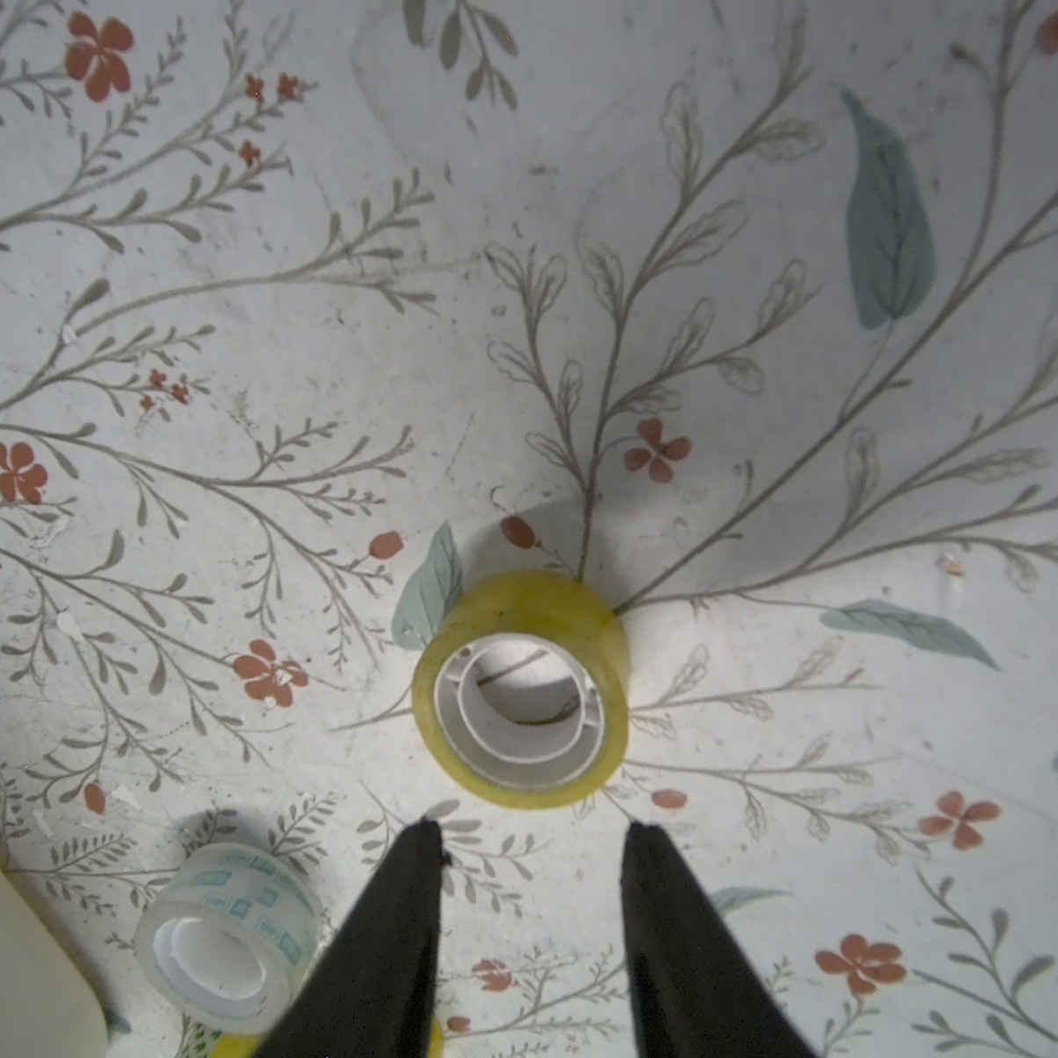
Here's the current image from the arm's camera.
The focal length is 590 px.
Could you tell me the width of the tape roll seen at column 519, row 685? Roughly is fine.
4 centimeters

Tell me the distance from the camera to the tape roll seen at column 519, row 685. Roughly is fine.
14 centimeters

